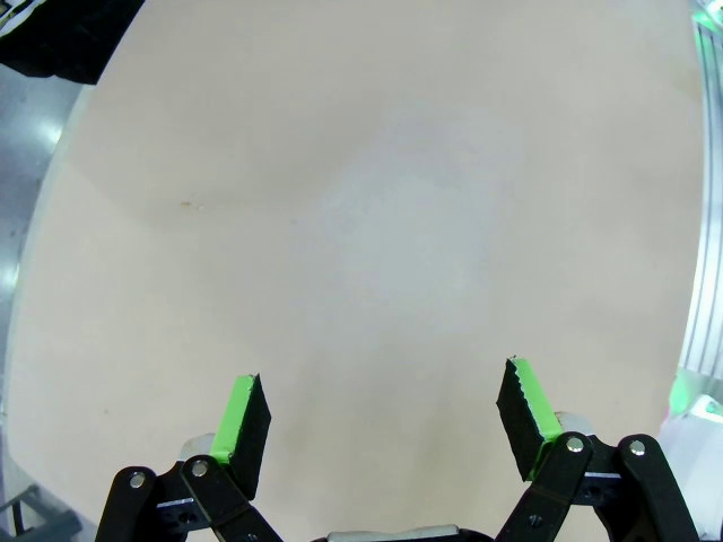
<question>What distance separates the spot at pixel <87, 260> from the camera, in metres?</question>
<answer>0.318 metres</answer>
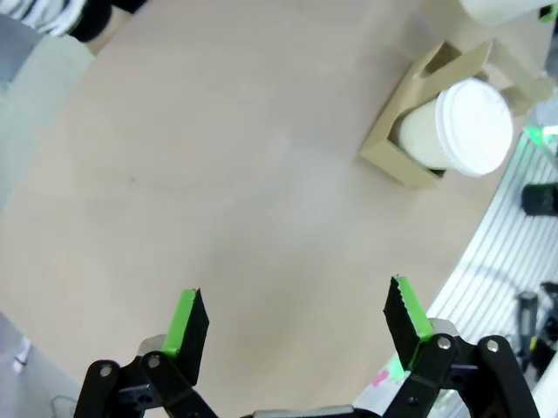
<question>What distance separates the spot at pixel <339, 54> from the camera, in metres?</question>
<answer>0.399 metres</answer>
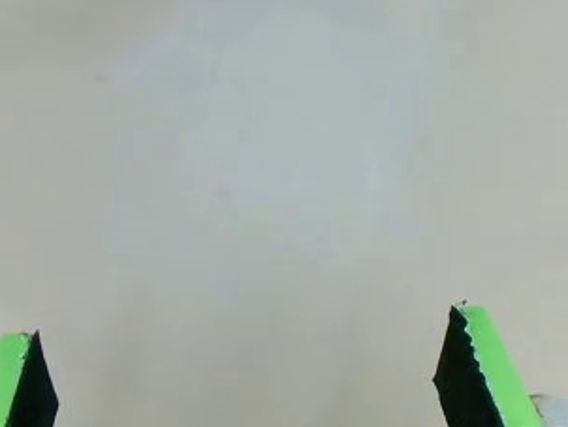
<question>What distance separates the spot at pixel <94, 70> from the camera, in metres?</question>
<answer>0.295 metres</answer>
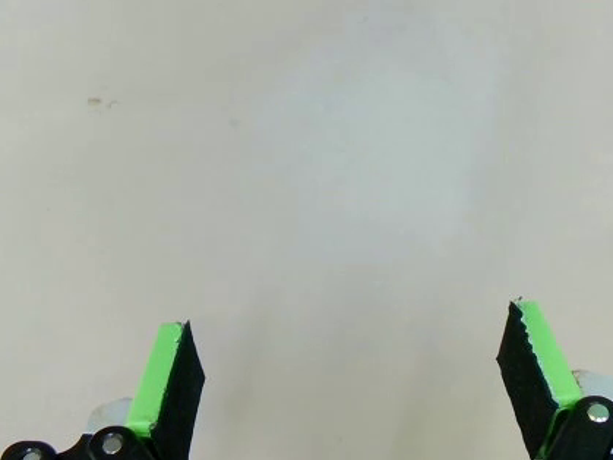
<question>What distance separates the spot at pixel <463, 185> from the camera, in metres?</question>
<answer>0.288 metres</answer>
